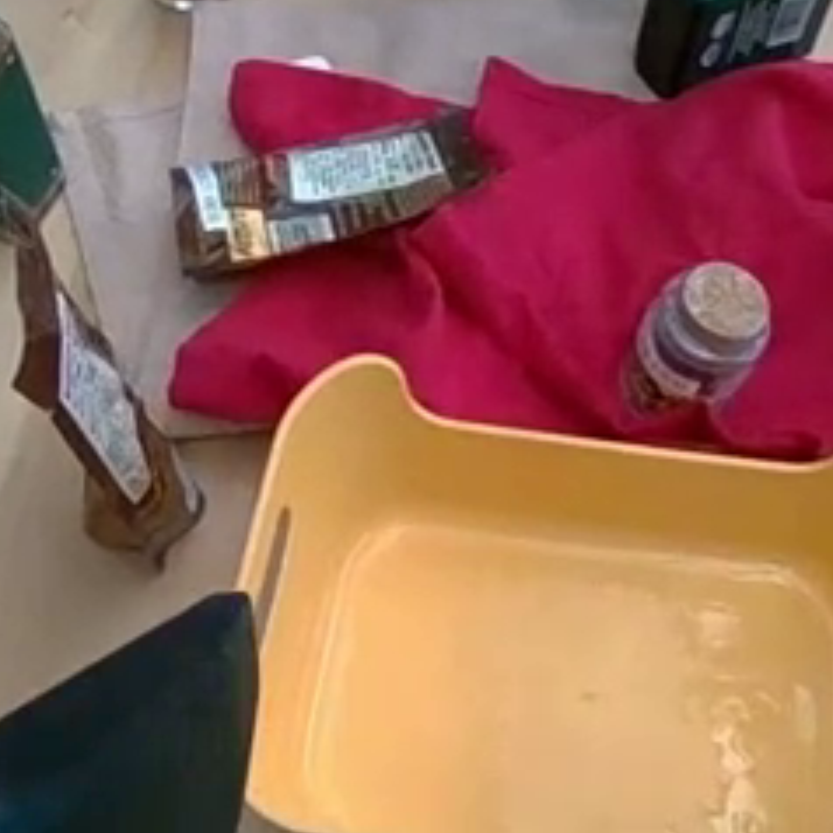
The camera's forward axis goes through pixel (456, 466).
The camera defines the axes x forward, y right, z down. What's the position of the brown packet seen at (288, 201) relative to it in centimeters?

(44.5, -6.5, -10.2)

